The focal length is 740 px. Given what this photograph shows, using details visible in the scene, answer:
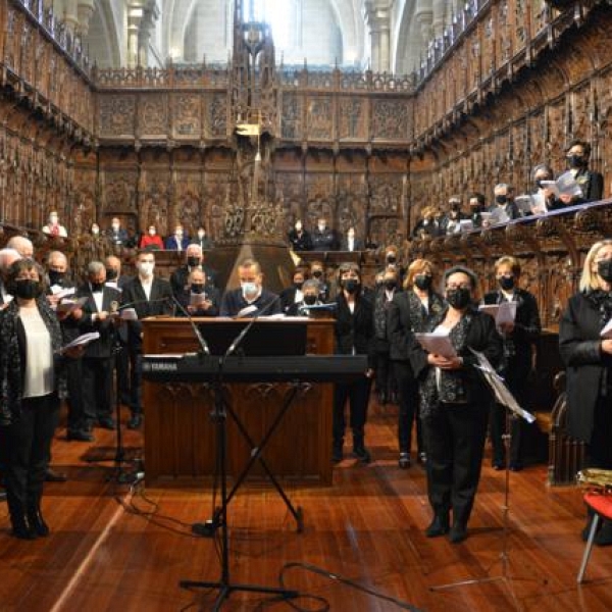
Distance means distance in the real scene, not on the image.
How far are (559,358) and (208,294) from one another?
333cm

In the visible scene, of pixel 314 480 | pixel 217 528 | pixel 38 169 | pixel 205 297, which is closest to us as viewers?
pixel 217 528

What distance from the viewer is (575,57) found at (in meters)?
10.2

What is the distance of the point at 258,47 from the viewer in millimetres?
17188

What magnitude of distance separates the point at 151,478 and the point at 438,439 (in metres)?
2.13

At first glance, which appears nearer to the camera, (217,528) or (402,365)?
(217,528)

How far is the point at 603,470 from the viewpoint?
3.65 m

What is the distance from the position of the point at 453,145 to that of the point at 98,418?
11521 millimetres

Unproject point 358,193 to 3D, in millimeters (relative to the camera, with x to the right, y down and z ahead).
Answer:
(1364, -2928, 19203)

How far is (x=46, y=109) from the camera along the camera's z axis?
14.7 m

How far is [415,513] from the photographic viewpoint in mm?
4707

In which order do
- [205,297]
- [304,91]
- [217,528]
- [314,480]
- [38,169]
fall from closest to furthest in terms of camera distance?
[217,528]
[314,480]
[205,297]
[38,169]
[304,91]

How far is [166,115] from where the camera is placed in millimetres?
18656

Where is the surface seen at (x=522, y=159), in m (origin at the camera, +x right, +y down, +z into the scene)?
(3.64, -2.46, 12.43)

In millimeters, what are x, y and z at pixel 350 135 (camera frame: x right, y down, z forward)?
(1124, -4330, 18734)

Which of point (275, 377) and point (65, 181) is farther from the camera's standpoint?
point (65, 181)

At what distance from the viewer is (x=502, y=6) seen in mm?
12570

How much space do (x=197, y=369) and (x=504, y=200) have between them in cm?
730

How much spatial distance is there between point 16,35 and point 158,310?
8.36 metres

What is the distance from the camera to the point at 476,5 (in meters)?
13.8

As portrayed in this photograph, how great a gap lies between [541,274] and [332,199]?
11.8 m

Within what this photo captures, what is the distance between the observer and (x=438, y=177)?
17938 mm

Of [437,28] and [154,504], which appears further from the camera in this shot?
[437,28]
